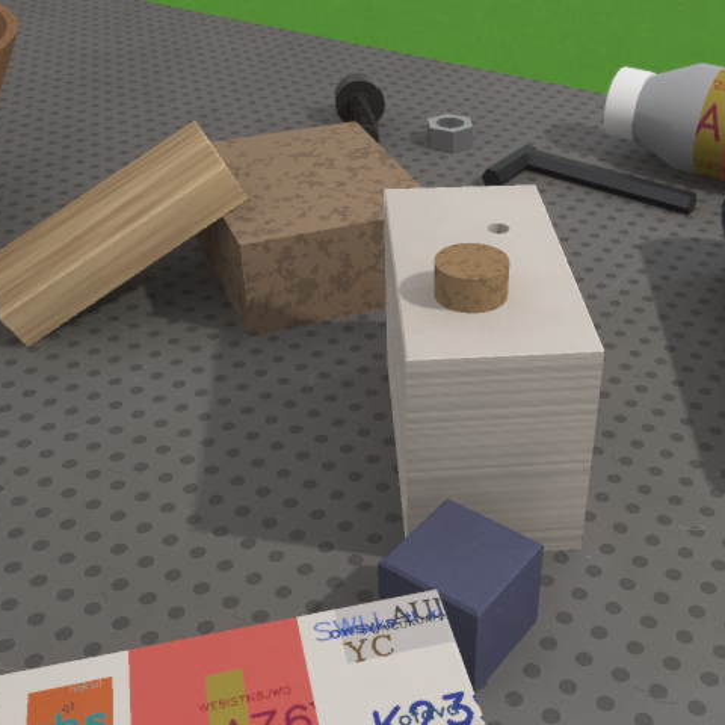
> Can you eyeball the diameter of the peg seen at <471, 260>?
~1.7 cm
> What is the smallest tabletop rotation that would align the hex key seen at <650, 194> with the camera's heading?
~51 deg
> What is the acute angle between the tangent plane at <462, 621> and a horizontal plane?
~90 deg
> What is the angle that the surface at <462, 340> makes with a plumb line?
~90 deg
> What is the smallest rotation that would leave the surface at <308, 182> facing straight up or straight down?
~0 deg
